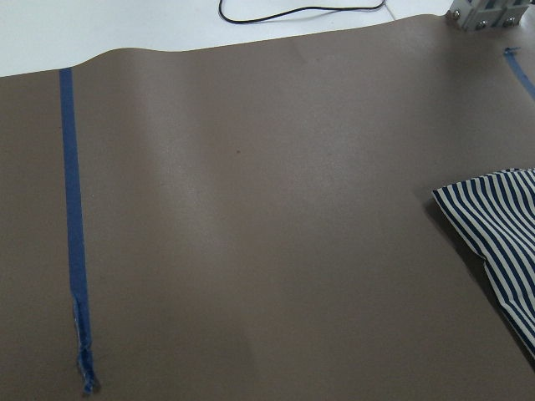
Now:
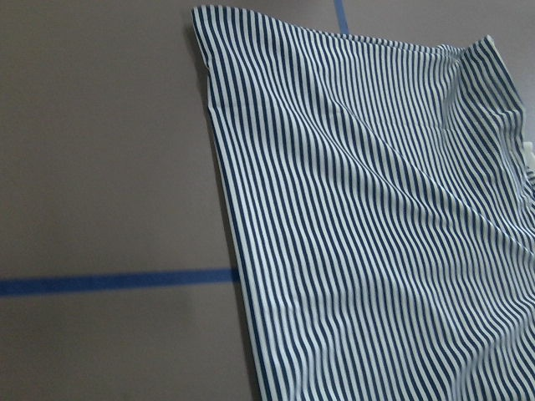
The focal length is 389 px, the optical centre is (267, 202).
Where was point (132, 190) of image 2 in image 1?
out of view
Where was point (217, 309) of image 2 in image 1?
out of view
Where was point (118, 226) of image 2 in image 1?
out of view
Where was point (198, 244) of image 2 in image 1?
out of view
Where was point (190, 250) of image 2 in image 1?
out of view
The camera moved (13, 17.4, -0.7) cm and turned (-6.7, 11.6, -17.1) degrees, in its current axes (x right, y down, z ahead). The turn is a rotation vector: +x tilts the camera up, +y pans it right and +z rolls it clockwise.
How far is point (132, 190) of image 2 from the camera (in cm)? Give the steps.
In image 1: out of view, so can't triangulate
Depth ~ 25.0 cm
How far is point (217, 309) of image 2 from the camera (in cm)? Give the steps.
In image 1: out of view, so can't triangulate
Depth ~ 24.4 cm
